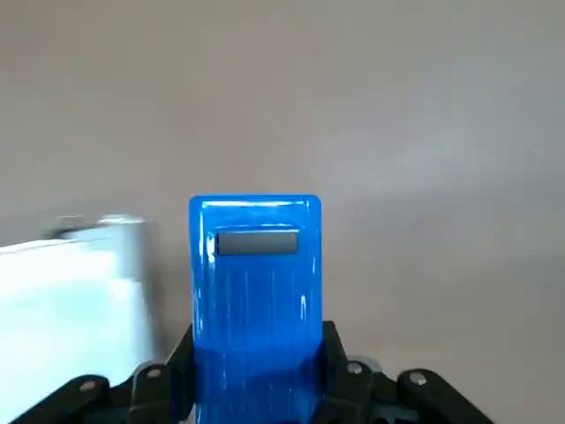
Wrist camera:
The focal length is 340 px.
the spot at 244,267 camera depth = 12 cm
closer one (the spot at 357,59, the bright blue rectangular eraser @ 254,301) = The bright blue rectangular eraser @ 254,301
less depth (the spot at 429,411 vs the spot at 92,176) = The spot at 429,411
depth at the spot at 527,294 = 26 cm
the spot at 215,75 camera depth = 28 cm
depth reading for the spot at 460,211 = 26 cm
est. distance the spot at 244,267 to the spot at 527,294 = 25 cm
